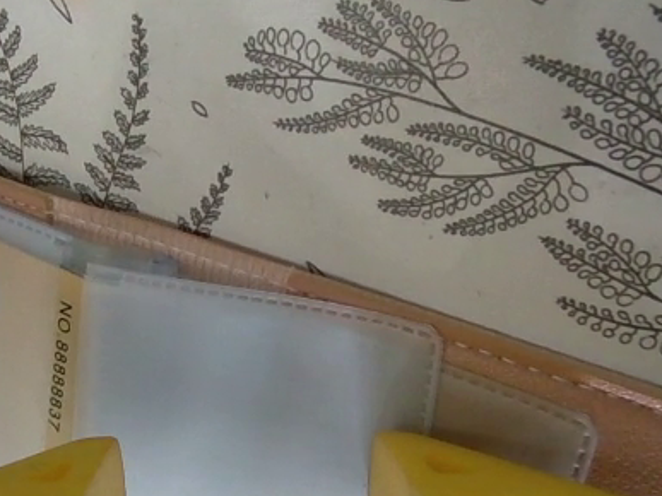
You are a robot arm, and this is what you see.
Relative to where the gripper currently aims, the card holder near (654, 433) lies 4.8 centimetres to the right and 1.5 centimetres up.
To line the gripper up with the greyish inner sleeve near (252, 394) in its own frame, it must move 0.6 centimetres up.
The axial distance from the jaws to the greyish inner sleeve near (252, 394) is 0.9 centimetres.
